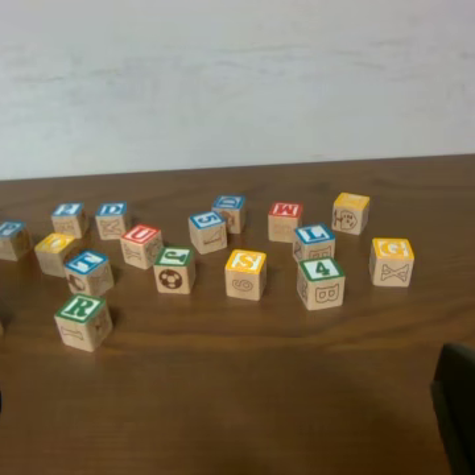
If you stuck a marker halfway between the block at pixel (83, 318) and the cube at pixel (247, 261), which side of the marker would the block at pixel (83, 318) be on, right or left?
A. right B. left
B
Assuming x increases rightward, does the block at pixel (83, 318) have a larger x-coordinate than the image's centre pixel?
A. yes B. no
B
